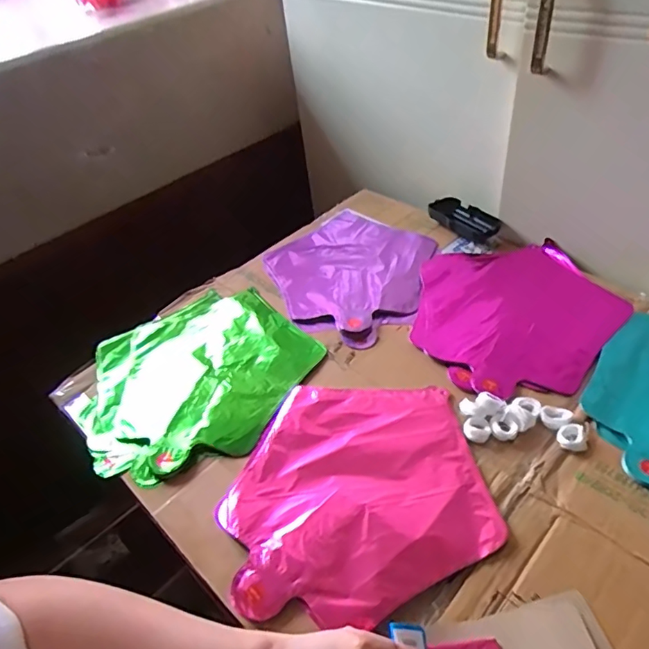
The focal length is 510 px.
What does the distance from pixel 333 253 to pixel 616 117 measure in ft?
1.251

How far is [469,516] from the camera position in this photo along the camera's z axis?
1.445 ft

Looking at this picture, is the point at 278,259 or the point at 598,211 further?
the point at 278,259

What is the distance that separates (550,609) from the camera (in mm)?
388

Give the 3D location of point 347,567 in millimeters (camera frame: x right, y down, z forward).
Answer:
(18, 199, 421)

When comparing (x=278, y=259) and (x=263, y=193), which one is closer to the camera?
(x=278, y=259)

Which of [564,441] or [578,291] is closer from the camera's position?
[564,441]

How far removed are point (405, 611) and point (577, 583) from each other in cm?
13.5

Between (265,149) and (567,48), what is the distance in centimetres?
63.3

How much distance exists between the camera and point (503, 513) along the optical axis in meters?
0.449

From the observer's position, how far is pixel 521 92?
2.030ft

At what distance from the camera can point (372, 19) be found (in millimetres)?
1054

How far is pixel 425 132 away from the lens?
126.8 cm

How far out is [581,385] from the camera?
0.534m

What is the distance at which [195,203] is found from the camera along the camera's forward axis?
100.4 centimetres

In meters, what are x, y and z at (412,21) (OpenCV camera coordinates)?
(0.188, -0.645, 1.093)

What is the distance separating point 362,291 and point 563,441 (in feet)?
0.977

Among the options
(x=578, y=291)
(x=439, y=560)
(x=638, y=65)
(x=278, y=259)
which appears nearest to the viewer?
(x=439, y=560)

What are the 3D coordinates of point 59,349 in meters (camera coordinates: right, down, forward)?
(-0.524, 0.050, 1.015)

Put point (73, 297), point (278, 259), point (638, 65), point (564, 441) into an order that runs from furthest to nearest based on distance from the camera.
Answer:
1. point (73, 297)
2. point (278, 259)
3. point (638, 65)
4. point (564, 441)

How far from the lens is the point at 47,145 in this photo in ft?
3.040

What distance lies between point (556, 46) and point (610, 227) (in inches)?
9.08

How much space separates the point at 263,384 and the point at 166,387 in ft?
0.400
